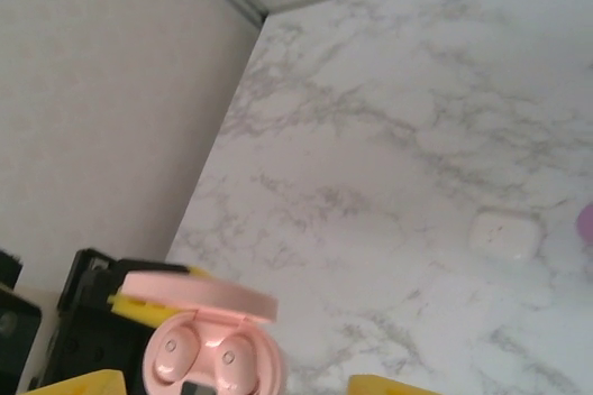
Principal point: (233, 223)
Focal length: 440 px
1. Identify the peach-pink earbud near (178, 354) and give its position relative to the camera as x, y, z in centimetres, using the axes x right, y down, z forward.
(-2.1, 5.0, 16.8)
